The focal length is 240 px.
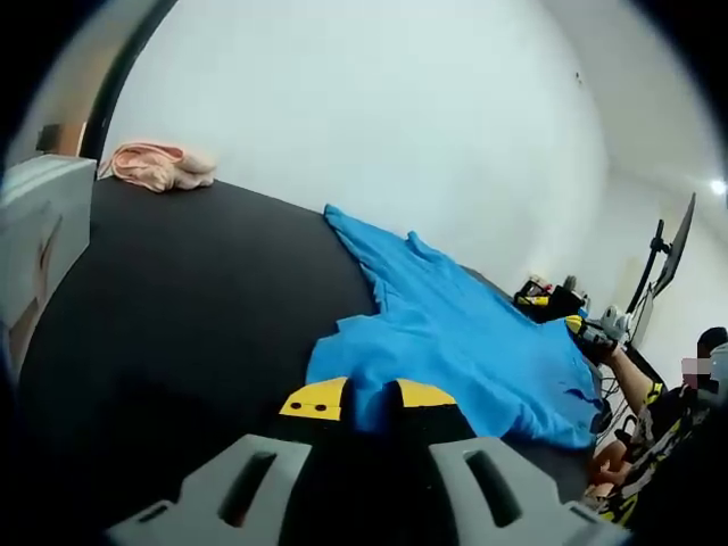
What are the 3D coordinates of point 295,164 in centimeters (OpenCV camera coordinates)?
(-17.4, -25.7, 50.7)

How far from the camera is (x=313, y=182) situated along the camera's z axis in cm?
54.7

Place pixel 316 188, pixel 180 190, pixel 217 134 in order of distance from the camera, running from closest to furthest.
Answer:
pixel 180 190, pixel 217 134, pixel 316 188

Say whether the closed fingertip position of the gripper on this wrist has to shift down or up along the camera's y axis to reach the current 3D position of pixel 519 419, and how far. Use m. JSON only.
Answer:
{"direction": "down", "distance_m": 0.060}

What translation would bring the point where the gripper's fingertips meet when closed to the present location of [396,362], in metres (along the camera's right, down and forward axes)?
(0.020, 0.006, 0.022)

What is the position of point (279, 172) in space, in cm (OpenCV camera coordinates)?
(-21.0, -23.6, 50.0)

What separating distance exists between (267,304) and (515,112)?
41.18 inches

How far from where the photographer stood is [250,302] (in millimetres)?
152

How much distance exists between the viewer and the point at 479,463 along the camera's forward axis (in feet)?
0.157

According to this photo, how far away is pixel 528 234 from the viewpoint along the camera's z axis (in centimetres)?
103.6

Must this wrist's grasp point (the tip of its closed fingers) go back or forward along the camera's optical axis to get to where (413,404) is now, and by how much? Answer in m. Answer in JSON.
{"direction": "back", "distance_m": 0.040}

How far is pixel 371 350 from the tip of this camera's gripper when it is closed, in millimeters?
26

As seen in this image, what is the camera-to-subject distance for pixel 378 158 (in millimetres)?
579

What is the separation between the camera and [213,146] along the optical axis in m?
0.398

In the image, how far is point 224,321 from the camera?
0.401 ft

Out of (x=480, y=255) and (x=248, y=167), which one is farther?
(x=480, y=255)

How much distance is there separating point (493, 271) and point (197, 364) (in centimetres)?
116.0

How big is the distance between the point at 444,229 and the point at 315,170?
469 millimetres

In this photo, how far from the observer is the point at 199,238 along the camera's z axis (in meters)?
0.191

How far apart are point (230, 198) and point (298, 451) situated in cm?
41.7

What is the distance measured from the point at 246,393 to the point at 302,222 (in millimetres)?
370

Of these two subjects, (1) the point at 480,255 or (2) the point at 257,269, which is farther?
(1) the point at 480,255

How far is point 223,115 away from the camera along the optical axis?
37.2 cm

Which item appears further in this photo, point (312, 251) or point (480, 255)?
point (480, 255)

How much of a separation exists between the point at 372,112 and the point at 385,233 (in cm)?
32.2

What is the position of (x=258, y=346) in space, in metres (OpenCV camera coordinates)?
(-0.062, 0.041, 0.121)

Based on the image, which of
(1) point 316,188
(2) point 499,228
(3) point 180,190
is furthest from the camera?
(2) point 499,228
